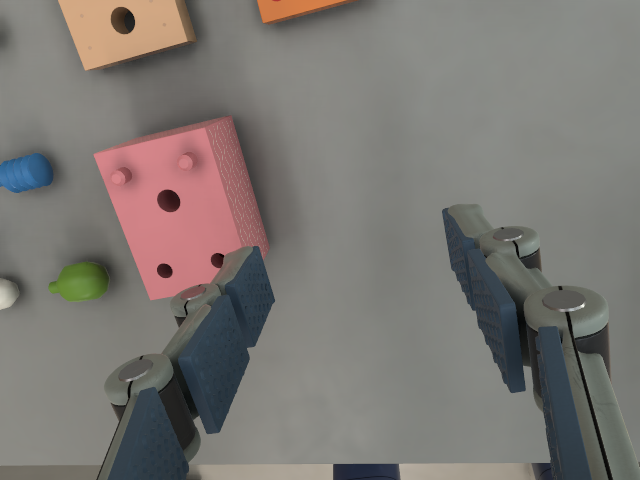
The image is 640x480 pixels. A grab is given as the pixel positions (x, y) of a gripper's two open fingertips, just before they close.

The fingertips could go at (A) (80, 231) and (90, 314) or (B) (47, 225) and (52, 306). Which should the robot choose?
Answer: A

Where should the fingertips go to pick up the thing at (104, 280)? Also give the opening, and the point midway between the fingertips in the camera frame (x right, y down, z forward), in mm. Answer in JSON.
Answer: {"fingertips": [[52, 269], [131, 279]], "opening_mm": 47, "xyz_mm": [-133, 20, 290]}

